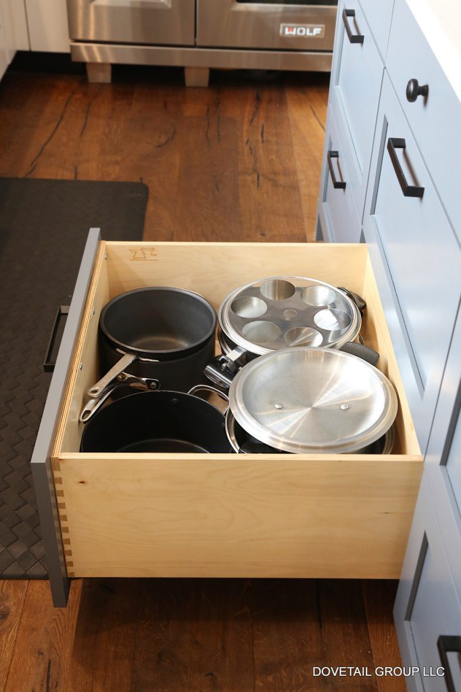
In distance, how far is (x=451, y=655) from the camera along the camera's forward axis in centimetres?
86

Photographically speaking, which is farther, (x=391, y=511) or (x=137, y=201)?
(x=137, y=201)

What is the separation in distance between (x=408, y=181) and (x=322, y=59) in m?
2.01

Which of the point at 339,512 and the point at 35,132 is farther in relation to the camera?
the point at 35,132

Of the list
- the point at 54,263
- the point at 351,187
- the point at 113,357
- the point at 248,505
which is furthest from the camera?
the point at 54,263

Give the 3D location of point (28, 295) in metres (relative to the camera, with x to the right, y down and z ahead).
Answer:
(-0.49, -0.12, 1.89)

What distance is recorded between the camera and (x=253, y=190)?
7.85ft

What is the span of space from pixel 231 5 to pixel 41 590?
86.9 inches

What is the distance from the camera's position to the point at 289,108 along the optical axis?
9.48 ft

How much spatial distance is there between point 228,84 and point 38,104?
2.42 feet

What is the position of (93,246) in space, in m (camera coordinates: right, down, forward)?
(-0.23, -0.17, 1.29)

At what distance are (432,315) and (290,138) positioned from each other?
1.87 m

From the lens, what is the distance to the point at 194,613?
46.8 inches

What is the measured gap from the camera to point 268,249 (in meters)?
1.35

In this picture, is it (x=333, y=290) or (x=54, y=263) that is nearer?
(x=333, y=290)

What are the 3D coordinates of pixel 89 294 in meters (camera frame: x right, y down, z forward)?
(-0.22, -0.08, 1.22)

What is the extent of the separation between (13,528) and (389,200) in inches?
32.4

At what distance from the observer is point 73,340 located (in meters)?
1.10

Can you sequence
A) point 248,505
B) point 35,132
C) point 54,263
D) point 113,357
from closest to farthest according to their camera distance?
point 248,505 < point 113,357 < point 54,263 < point 35,132

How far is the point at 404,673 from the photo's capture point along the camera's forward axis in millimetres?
1101

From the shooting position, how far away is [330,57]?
2.88 metres

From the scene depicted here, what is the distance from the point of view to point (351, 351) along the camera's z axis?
1203mm

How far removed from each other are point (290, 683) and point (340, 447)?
1.19 ft
